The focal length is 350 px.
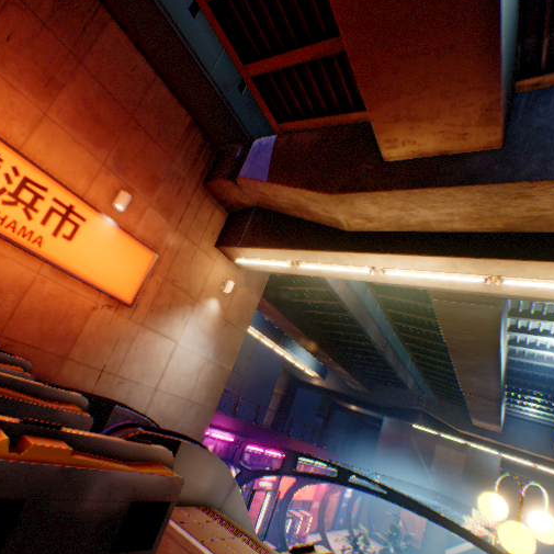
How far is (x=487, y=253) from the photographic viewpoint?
7.36 metres

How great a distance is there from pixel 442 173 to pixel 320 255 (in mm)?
3494

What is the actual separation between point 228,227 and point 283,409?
3503 cm

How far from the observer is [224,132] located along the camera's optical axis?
462 inches

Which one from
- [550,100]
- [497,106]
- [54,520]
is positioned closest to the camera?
[54,520]

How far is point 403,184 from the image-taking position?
735 cm

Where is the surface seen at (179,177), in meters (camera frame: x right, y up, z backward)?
(-2.89, 2.89, -10.29)

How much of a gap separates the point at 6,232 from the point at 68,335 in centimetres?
265

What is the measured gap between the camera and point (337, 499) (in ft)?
111

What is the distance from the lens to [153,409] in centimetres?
1010

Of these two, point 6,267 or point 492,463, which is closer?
point 6,267

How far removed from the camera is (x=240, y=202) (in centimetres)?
1156

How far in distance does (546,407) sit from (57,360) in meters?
28.7

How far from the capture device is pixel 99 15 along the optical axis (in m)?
8.13

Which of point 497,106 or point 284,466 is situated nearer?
point 497,106

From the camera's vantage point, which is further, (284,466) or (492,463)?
(492,463)

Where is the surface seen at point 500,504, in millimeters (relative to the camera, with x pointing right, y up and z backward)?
(2475, -2536, -3942)

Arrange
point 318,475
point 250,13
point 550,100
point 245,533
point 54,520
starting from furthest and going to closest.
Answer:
1. point 318,475
2. point 250,13
3. point 550,100
4. point 245,533
5. point 54,520

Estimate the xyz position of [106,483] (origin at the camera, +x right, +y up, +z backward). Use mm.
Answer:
(-1317, -1594, -2517)

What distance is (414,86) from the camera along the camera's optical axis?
20.6ft

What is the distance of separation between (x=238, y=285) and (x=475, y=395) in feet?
60.7

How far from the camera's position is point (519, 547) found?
10.4 ft

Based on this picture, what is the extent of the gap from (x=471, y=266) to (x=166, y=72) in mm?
9106
